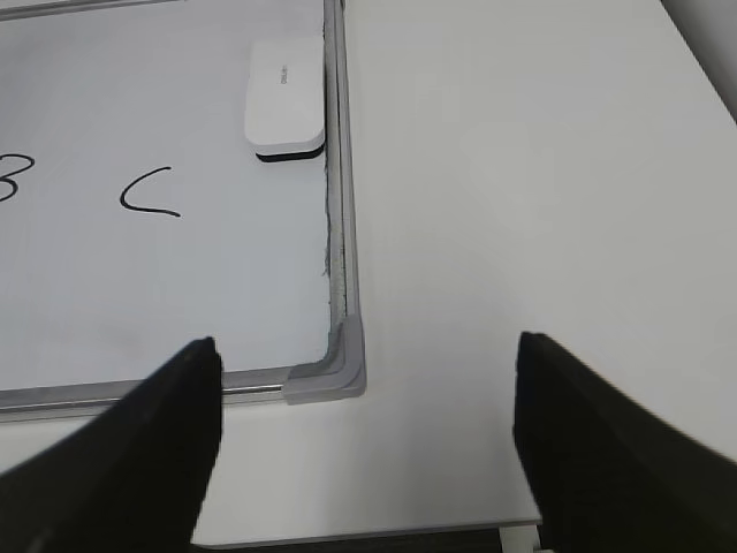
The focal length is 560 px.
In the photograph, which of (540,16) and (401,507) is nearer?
(401,507)

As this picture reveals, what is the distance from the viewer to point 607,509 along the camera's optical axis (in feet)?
0.26

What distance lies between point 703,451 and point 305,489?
266mm

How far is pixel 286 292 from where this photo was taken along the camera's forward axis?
0.38m

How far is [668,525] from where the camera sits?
0.206 feet

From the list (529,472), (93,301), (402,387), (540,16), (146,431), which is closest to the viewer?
(146,431)

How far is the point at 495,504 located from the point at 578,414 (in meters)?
0.24

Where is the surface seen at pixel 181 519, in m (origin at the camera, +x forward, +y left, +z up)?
(0.098, 0.033, -0.045)

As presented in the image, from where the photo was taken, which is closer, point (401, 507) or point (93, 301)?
point (401, 507)

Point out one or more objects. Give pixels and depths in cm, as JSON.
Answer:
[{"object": "white table", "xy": [518, 207], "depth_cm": 40.9}]

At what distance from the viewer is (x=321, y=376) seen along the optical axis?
1.089 ft

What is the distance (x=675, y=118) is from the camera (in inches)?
17.54

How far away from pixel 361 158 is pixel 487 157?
99 mm

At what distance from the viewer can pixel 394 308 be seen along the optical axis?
370 millimetres

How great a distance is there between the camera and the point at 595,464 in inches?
3.25

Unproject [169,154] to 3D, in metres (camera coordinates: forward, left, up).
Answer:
(0.462, 0.164, 0.082)

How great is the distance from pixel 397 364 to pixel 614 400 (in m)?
0.26

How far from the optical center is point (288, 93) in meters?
0.44
